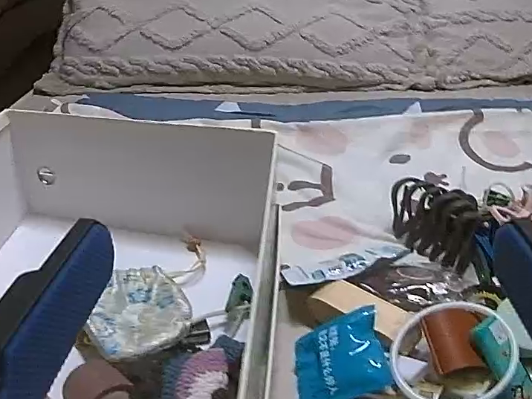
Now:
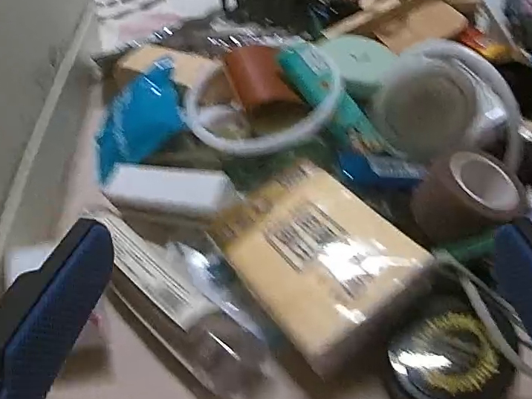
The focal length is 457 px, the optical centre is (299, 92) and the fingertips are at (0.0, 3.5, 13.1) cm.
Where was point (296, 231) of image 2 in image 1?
out of view
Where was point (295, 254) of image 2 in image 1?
out of view
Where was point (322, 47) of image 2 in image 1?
[500, 310]
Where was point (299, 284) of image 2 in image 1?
out of view
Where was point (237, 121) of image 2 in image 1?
[431, 375]
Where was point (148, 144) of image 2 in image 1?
[357, 389]
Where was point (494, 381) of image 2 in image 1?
out of view
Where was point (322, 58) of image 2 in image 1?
[504, 329]
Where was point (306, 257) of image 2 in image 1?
out of view
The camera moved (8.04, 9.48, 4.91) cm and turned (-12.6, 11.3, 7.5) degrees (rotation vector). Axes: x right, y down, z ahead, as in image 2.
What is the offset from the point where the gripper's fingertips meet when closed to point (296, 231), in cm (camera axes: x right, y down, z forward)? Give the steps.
In image 1: out of view, so can't triangulate
Estimated depth ≈ 15.9 cm
Right of the camera ≈ -0.1 cm
Down from the camera ≈ 5.0 cm
Offset = (right, down, depth) − fingertips = (-0.1, 5.0, 15.9) − (0.0, 3.5, 13.1) = (-0.1, 1.5, 2.8) cm
Between the fingers? no
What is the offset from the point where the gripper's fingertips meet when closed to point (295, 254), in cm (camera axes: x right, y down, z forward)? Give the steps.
In image 1: out of view, so can't triangulate
Estimated depth ≈ 15.1 cm
Right of the camera ≈ -0.1 cm
Down from the camera ≈ 5.6 cm
Offset = (right, down, depth) − fingertips = (-0.1, 5.6, 15.1) − (0.0, 3.5, 13.1) = (-0.1, 2.1, 2.0) cm
Between the fingers? no
